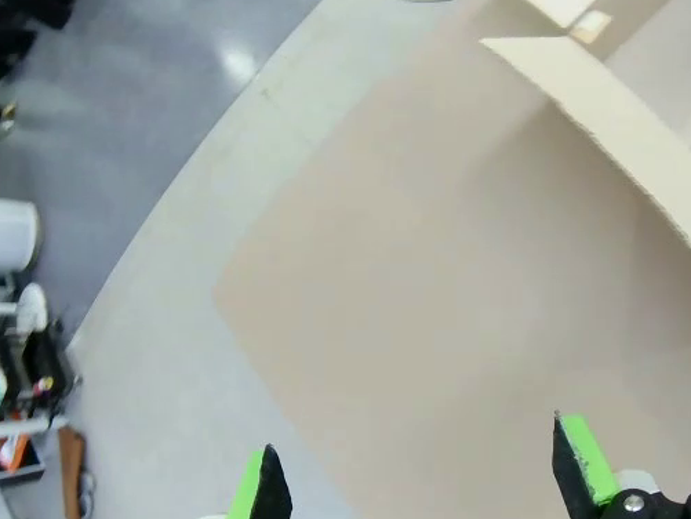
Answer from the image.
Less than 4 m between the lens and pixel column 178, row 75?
yes
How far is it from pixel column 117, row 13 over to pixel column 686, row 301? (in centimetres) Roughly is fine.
approx. 299 cm
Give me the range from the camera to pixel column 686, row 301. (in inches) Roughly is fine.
approx. 15 in
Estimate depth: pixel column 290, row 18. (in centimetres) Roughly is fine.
approx. 179 cm
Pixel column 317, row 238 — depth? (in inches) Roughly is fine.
approx. 22 in
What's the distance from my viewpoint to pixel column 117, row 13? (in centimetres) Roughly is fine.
approx. 243 cm
